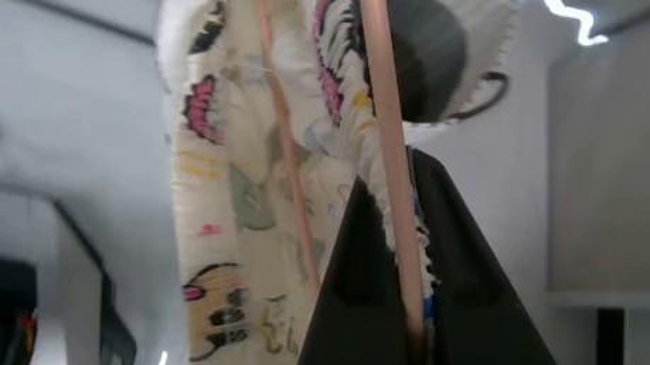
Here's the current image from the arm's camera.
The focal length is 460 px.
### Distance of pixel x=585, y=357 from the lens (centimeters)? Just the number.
137.5

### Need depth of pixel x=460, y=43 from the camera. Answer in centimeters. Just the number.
107.4

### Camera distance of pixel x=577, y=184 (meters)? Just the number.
1.351

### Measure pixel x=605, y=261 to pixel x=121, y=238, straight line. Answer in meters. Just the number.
1.246

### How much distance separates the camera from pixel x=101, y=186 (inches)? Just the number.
40.7

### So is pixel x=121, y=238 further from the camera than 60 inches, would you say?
no

